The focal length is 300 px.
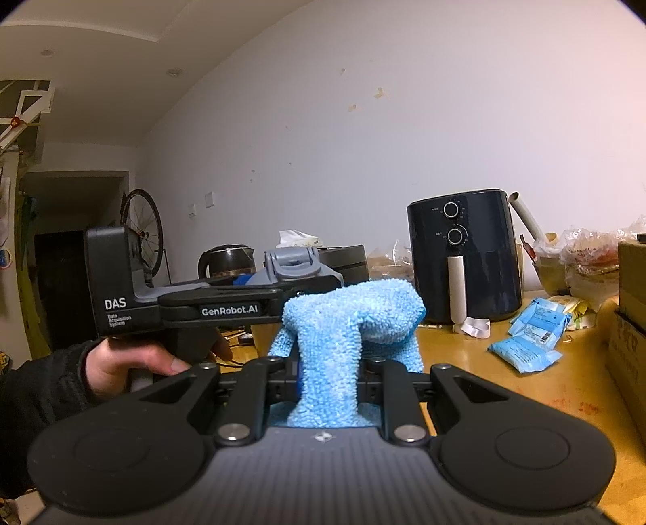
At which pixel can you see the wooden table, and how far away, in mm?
(565,387), 252 mm

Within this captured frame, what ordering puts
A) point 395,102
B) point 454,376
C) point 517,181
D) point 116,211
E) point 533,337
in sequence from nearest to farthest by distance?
point 454,376 → point 533,337 → point 517,181 → point 395,102 → point 116,211

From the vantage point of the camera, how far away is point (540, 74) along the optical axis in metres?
0.702

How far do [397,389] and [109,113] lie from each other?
286.0 cm

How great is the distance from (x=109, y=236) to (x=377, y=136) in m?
1.175

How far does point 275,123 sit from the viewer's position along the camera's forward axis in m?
1.437

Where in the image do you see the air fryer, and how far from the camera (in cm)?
(464,255), 58.3 cm

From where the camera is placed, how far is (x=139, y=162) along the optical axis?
2.481 metres

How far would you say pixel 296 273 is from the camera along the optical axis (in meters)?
0.224

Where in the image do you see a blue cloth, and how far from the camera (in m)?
(347, 331), 0.099 m

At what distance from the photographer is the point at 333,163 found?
127.3 centimetres

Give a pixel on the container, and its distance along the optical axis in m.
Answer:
(349, 263), 0.813 m

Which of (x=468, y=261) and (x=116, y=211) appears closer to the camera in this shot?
(x=468, y=261)

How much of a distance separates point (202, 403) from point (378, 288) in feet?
0.249

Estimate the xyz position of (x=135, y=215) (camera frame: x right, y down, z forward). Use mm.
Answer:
(-1582, -486, 2181)

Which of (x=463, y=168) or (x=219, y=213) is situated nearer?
(x=463, y=168)

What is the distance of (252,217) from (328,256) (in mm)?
955

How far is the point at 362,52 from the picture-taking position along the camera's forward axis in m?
1.104

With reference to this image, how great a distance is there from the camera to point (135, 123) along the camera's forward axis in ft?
6.872

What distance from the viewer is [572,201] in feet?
2.430

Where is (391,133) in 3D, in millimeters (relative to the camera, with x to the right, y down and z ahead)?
(290, -563, 1101)

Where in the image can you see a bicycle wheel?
[143, 234]

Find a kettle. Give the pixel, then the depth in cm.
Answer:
(225,260), 92.7 cm
